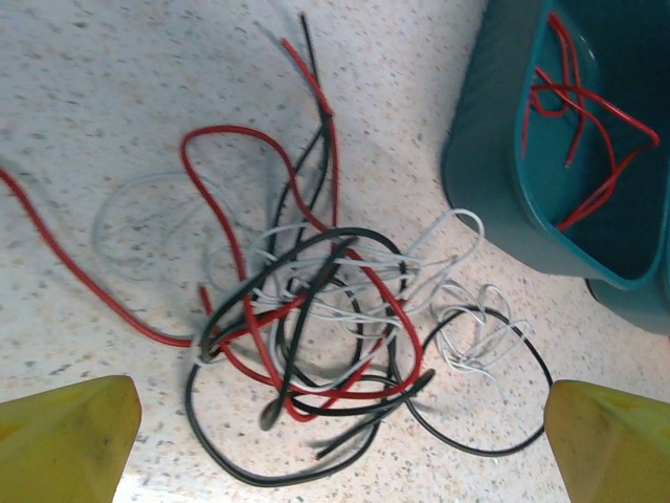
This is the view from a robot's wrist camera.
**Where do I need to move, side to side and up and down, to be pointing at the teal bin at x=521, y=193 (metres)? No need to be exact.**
0.09 to the right, 0.01 up

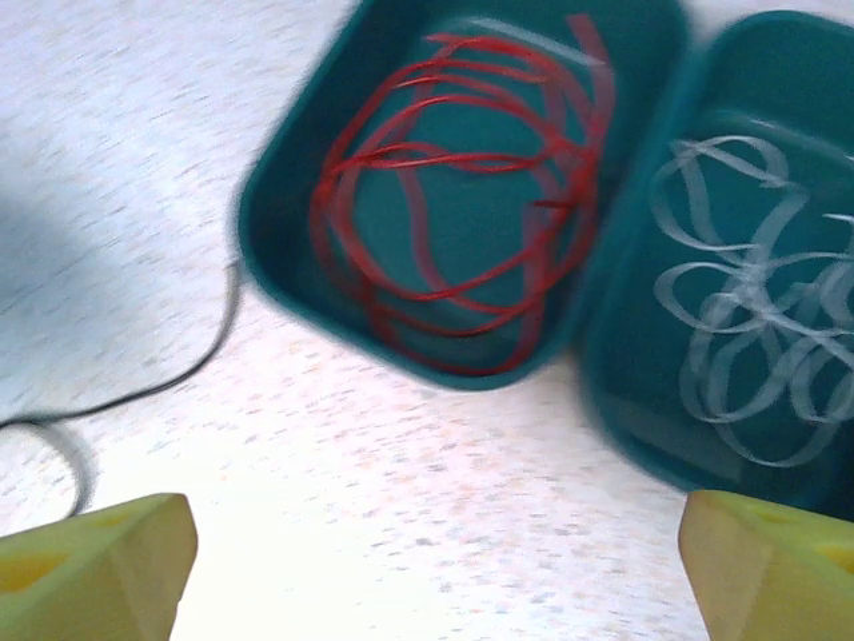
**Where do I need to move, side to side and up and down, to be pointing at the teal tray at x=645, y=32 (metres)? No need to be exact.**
0.12 to the right, 0.09 up

